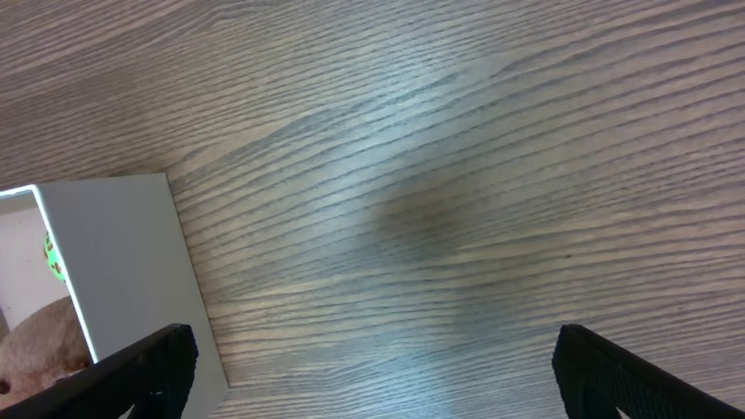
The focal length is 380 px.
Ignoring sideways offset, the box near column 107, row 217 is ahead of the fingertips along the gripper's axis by 13 cm.
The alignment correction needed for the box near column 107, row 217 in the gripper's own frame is 16 cm left and 3 cm down.
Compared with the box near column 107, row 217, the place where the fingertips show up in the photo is lower.
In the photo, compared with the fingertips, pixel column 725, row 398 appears lower.
